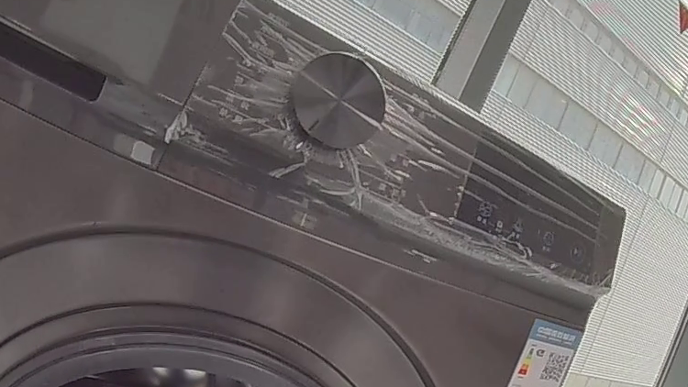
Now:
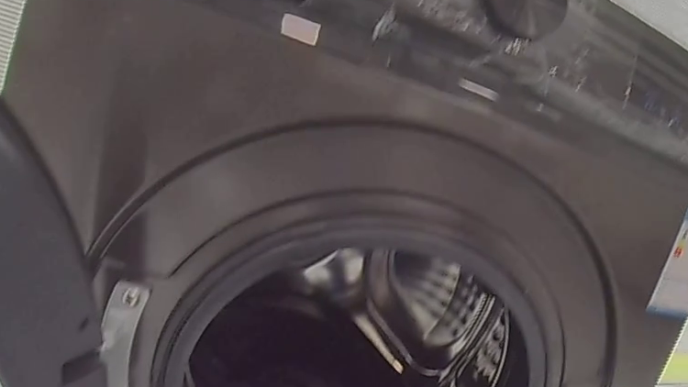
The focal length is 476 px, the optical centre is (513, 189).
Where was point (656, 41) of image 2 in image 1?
[499, 148]
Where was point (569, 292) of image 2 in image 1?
out of view
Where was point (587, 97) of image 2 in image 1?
[411, 211]
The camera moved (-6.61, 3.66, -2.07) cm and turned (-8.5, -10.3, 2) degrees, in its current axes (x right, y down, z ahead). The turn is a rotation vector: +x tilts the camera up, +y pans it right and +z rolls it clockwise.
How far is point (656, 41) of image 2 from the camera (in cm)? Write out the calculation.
Same point in image 1: (499, 148)
Lens distortion: too large to triangulate
Depth by eye ~ 37.4 cm
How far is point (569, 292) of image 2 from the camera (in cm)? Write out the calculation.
Same point in image 1: out of view, so can't triangulate
Depth by eye ~ 40.0 cm
